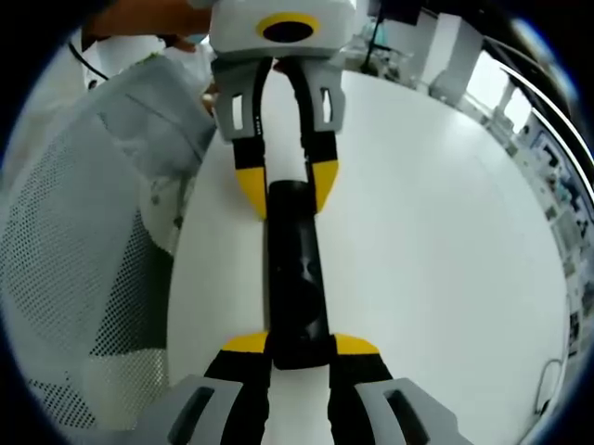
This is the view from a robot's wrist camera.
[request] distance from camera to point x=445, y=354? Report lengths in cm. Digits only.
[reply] 11.3
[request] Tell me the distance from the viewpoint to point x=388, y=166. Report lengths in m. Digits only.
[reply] 0.218
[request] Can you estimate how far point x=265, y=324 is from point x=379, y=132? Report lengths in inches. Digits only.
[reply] 12.0
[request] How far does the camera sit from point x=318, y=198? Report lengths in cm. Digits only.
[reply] 15.5
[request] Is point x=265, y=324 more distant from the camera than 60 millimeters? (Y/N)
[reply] Y.
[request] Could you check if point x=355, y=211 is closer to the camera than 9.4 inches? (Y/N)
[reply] Y.
